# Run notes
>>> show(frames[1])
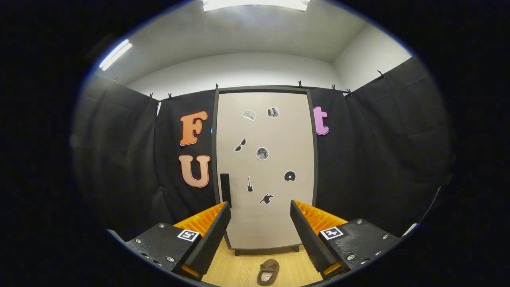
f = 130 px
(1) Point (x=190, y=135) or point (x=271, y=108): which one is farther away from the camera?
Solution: point (x=190, y=135)
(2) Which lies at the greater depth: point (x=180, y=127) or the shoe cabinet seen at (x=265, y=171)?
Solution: point (x=180, y=127)
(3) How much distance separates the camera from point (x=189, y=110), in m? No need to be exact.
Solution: approx. 0.98 m
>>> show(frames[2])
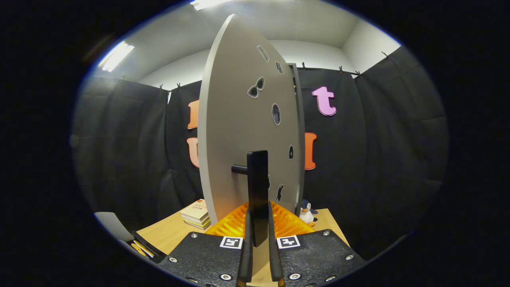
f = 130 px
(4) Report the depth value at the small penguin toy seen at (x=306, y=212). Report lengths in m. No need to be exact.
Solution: approx. 0.60 m
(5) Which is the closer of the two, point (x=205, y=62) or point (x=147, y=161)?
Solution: point (x=147, y=161)
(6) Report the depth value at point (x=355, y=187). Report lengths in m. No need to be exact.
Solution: approx. 0.77 m
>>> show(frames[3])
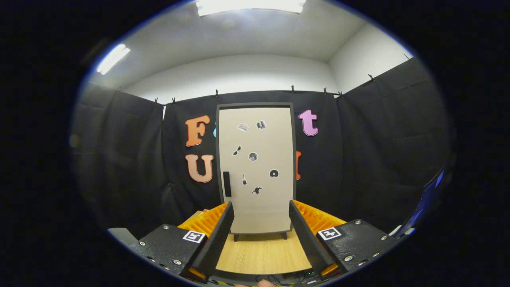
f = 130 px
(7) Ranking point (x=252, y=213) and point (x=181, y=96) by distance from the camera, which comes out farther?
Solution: point (x=181, y=96)
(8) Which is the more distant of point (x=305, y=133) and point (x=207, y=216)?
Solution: point (x=305, y=133)
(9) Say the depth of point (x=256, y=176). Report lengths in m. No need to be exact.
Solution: approx. 0.58 m
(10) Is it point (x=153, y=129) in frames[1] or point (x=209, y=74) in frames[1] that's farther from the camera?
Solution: point (x=209, y=74) in frames[1]
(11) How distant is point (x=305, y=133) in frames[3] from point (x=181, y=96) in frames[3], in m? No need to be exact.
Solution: approx. 1.57 m
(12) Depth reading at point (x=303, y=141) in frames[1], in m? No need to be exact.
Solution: approx. 0.43 m
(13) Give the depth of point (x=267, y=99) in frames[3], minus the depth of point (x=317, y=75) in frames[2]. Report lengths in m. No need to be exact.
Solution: 0.32 m
